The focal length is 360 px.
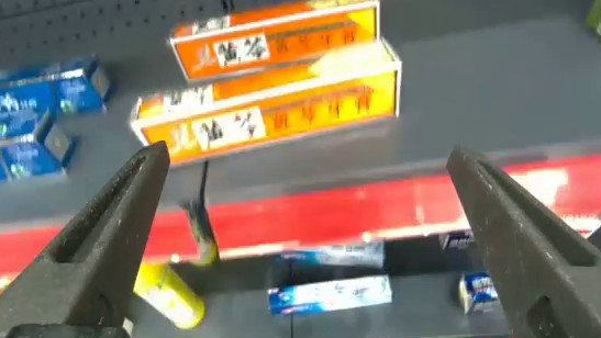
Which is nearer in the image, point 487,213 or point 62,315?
point 62,315

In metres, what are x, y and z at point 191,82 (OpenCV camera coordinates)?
(-0.114, -0.090, 0.369)

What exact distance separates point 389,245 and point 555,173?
0.429 m

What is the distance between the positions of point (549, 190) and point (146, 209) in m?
0.253

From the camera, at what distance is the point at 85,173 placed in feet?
1.005

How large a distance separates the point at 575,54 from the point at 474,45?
2.89 inches

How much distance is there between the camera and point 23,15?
1.514ft

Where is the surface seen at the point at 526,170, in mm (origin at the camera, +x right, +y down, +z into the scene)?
(146, 1, 239)

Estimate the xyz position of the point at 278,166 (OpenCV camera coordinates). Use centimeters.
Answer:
(-1.7, -0.2, 27.1)

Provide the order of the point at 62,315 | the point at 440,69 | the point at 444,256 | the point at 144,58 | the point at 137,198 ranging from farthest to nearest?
the point at 444,256, the point at 144,58, the point at 440,69, the point at 137,198, the point at 62,315

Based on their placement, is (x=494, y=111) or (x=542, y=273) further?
(x=494, y=111)

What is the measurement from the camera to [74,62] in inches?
13.64

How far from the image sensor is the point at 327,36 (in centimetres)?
35.0

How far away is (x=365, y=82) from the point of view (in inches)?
10.37

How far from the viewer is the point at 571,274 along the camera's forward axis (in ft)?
0.251

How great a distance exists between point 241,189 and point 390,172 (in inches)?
4.19

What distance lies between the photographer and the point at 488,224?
0.104 meters

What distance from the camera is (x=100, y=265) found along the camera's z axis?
0.076m

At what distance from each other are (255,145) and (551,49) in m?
0.254

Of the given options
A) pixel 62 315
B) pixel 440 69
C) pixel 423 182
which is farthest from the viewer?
pixel 440 69

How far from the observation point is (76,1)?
17.74 inches

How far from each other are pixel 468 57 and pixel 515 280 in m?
0.272

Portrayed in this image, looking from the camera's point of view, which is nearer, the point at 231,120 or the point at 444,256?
the point at 231,120
